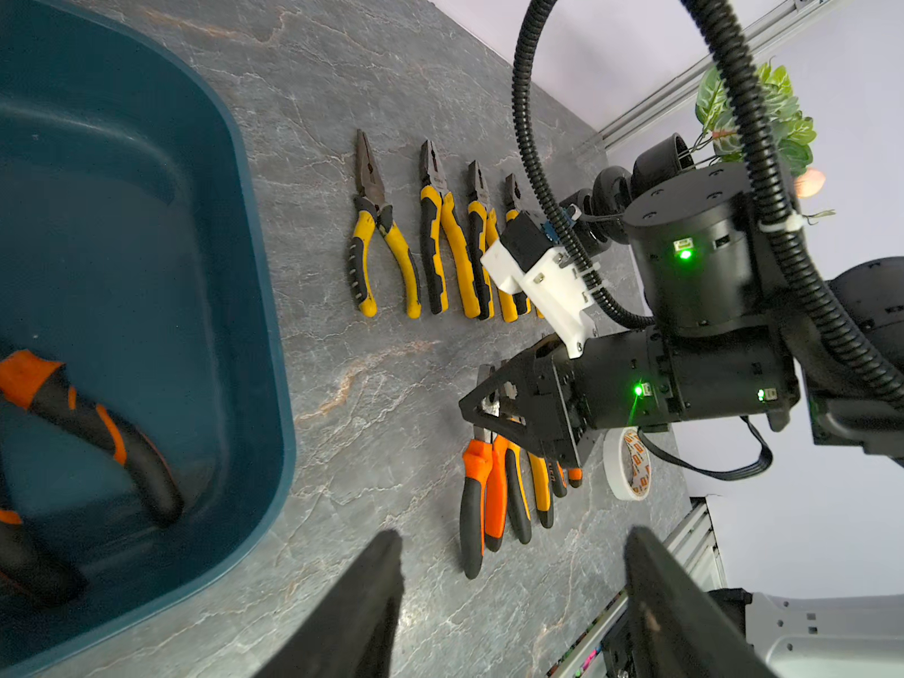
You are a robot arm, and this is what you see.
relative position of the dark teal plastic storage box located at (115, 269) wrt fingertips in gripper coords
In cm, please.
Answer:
20.9 centimetres to the left, 2.5 centimetres up, 13.3 centimetres forward
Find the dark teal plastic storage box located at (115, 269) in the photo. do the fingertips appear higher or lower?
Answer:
lower
